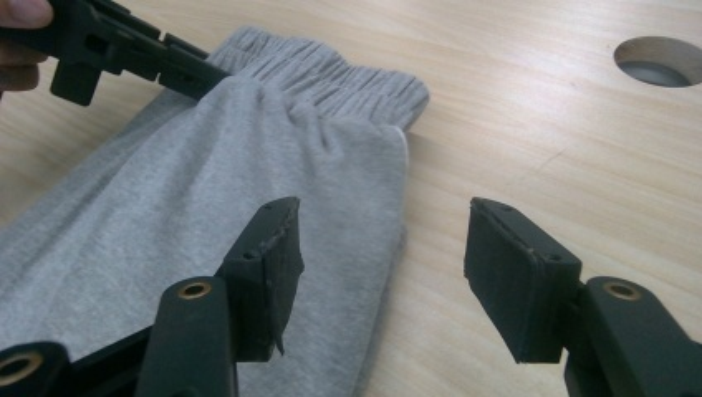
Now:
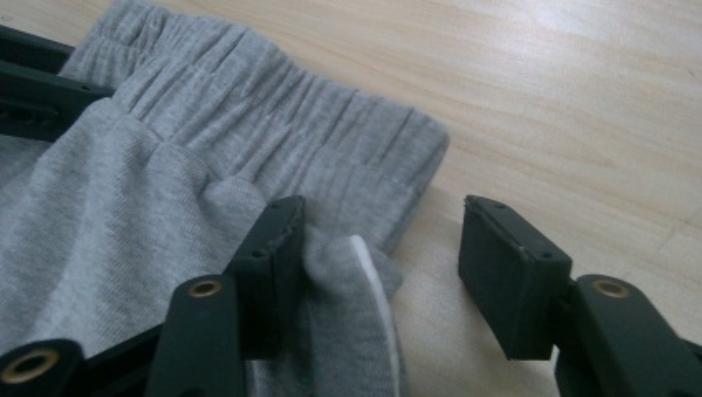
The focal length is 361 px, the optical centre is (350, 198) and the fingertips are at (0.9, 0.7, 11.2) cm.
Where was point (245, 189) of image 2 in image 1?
[310, 108]
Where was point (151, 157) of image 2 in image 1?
[265, 96]
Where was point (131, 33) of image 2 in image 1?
[248, 45]
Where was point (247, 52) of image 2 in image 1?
[321, 53]
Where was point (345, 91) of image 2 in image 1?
[375, 69]
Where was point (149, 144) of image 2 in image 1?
[264, 91]
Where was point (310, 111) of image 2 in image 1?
[352, 79]
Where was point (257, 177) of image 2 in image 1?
[317, 104]
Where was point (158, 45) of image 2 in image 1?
[263, 51]
